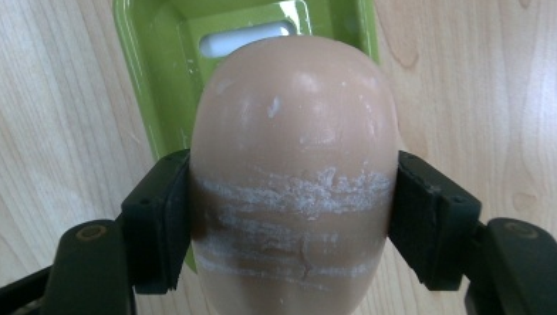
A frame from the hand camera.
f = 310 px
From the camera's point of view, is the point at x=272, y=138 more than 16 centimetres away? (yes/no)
no
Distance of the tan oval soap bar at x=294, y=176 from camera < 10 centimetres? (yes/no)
yes
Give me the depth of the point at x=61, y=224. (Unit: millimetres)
149 millimetres from the camera.
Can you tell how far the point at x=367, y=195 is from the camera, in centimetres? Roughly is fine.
Maybe 7 centimetres.
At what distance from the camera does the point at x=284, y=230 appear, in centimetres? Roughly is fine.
It's about 7 centimetres away.
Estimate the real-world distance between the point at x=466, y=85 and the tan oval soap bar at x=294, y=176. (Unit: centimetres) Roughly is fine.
Somewhere around 14 centimetres.
